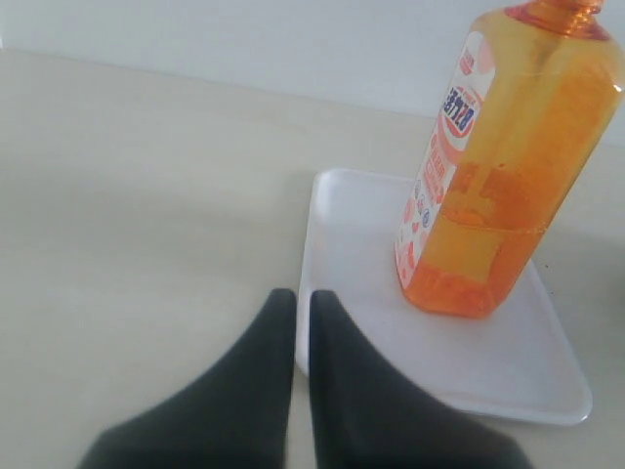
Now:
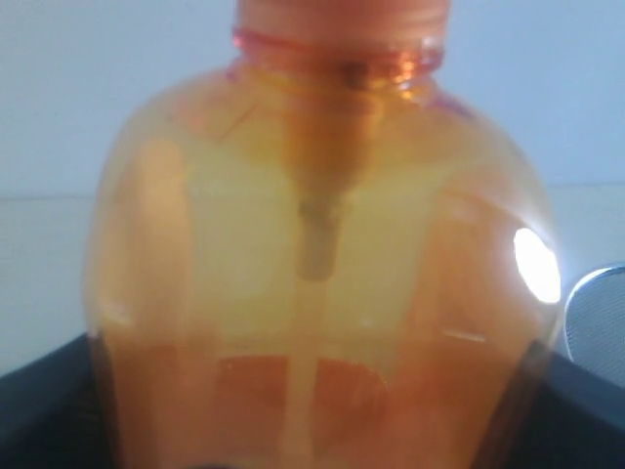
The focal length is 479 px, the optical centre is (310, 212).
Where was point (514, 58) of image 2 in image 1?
out of view
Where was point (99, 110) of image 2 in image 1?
[369, 41]
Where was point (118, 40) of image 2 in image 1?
out of view
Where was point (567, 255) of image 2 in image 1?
out of view
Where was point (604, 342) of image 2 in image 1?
out of view
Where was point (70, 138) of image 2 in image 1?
[346, 58]
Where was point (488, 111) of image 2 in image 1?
out of view
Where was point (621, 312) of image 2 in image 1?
out of view
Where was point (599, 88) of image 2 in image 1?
out of view
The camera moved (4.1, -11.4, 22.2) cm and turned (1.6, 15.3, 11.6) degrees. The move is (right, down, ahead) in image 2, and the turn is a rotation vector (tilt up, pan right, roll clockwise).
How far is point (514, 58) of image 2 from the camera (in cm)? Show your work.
In image 1: out of view, so can't triangulate
Depth by eye ≈ 46.1 cm
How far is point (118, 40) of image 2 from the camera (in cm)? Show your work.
In image 1: out of view, so can't triangulate
Depth by eye ≈ 37.8 cm
